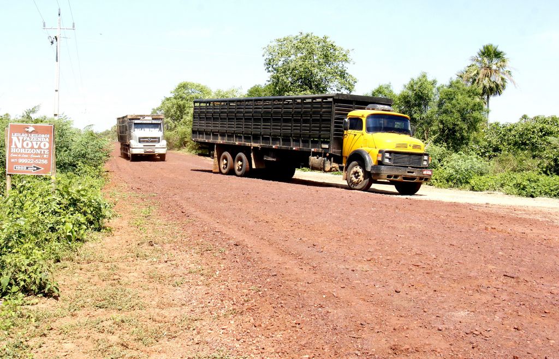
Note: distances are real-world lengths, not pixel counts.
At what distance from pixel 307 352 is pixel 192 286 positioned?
2.45 m

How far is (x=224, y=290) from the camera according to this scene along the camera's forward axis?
6.59 m

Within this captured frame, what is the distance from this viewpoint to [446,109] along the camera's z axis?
35906 mm

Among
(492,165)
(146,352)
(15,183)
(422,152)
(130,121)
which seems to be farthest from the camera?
(130,121)

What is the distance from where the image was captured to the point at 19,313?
228 inches

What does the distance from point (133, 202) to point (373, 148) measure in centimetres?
761

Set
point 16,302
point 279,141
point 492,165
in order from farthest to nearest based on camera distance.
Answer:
point 492,165 → point 279,141 → point 16,302

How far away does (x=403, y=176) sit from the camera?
1705 cm

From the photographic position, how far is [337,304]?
5.88 meters

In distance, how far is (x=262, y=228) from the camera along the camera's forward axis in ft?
32.9

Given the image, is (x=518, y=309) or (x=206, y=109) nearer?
(x=518, y=309)

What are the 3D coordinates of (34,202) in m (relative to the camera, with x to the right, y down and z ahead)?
(-4.34, 0.41, 9.54)

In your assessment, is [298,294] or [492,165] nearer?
[298,294]

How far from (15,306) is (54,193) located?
4274 millimetres

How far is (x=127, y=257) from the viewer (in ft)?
27.0

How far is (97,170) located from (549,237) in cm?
1586

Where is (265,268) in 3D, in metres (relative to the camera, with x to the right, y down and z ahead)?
(-0.19, 1.21, 7.36)

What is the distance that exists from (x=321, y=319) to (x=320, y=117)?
1390 centimetres

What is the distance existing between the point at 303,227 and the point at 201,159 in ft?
103

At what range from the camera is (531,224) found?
35.9ft

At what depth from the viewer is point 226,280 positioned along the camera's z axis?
7.02 m

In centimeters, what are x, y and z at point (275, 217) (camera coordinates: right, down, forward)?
(-7, 79, 1118)

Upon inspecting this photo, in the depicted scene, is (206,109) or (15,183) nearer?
(15,183)
